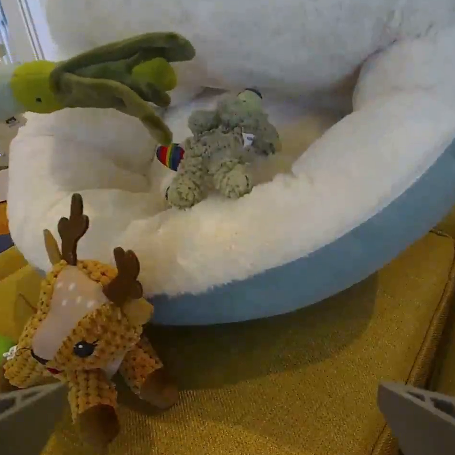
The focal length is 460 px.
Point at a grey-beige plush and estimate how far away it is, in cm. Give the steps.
Position in the image: (225, 155)
Edges: (177, 172), (274, 126)
Apparent span = √((274 − 177)² + (172 − 126)²) = 107 px
Real span ≈ 9.0 cm
Distance = focal length × real span ÷ apparent span = 460 × 9.0 ÷ 107 = 38.7 cm
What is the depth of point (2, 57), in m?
3.140
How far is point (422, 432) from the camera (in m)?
0.091
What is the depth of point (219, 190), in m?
0.347
